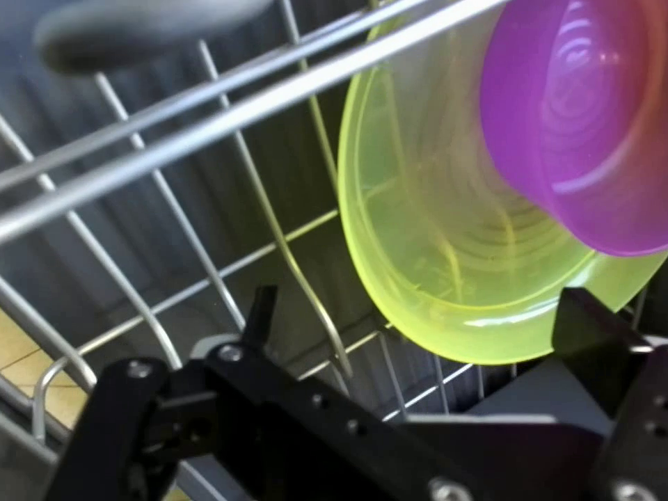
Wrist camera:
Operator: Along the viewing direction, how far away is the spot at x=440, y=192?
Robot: 0.226 m
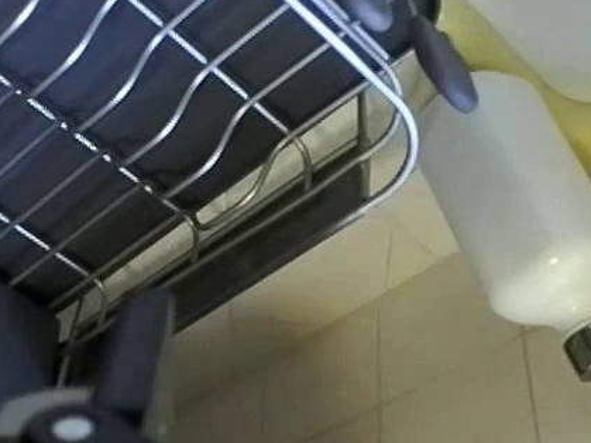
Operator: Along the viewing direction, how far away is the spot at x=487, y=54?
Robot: 0.595 m
